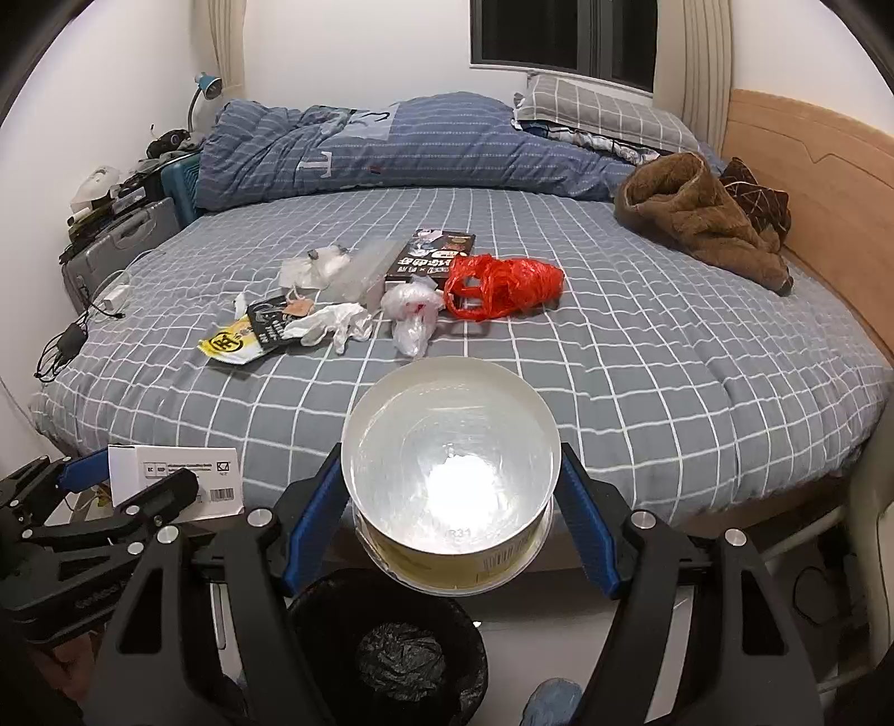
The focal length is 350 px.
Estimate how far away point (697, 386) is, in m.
0.30
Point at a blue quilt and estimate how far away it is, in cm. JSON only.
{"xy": [448, 139], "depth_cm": 84.0}
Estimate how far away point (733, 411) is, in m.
0.27
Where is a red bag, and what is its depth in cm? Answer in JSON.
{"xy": [519, 283], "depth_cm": 37.2}
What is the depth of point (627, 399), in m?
0.30
